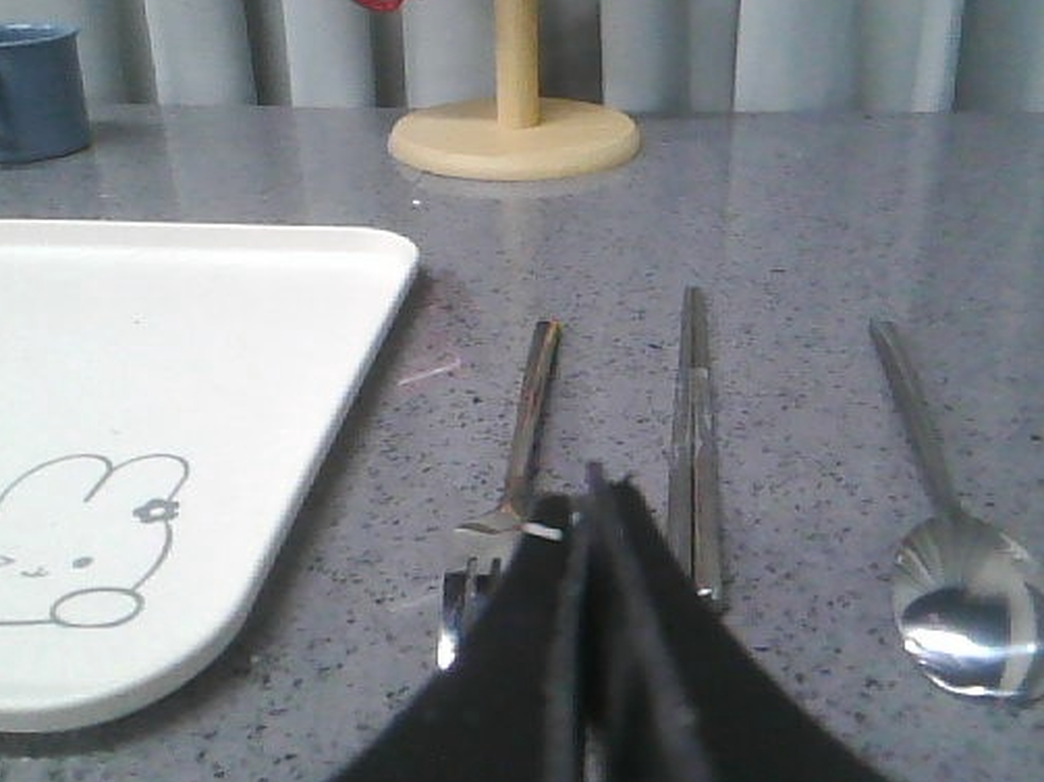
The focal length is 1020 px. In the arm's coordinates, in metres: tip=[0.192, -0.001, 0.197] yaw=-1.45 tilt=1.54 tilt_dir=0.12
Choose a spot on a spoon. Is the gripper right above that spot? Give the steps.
Spoon: at (957, 550)
Where the gripper would land: below the image
Offset right in the image ≈ 0.087 m
Offset up in the image ≈ 0.118 m
Image right, in the arm's axes = (cos(yaw), sin(yaw)) = (cos(-1.45), sin(-1.45)) = (0.121, -0.993)
Image up, in the arm's axes = (-sin(yaw), cos(yaw)) = (0.993, 0.121)
Move = offset right × image right + offset up × image up = 0.087 × (0.121, -0.993) + 0.118 × (0.993, 0.121) = (0.128, -0.072) m
Goal = tip + move = (0.192, -0.001) + (0.128, -0.072) = (0.320, -0.073) m
Length of the move = √(0.128² + (-0.072)²) = 0.147 m
Lined up (within 0.02 m)? 0.147 ≥ 0.02, so no
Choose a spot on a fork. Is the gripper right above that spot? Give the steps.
Fork: at (526, 432)
Where the gripper would land: below the image
Offset right in the image ≈ -0.023 m
Offset up in the image ≈ 0.174 m
Image right, in the arm's axes = (cos(yaw), sin(yaw)) = (cos(-1.45), sin(-1.45)) = (0.121, -0.993)
Image up, in the arm's axes = (-sin(yaw), cos(yaw)) = (0.993, 0.121)
Move = offset right × image right + offset up × image up = -0.023 × (0.121, -0.993) + 0.174 × (0.993, 0.121) = (0.170, 0.044) m
Goal = tip + move = (0.192, -0.001) + (0.170, 0.044) = (0.362, 0.043) m
Length of the move = √(0.170² + 0.044²) = 0.176 m
Lined up (within 0.02 m)? 0.176 ≥ 0.02, so no
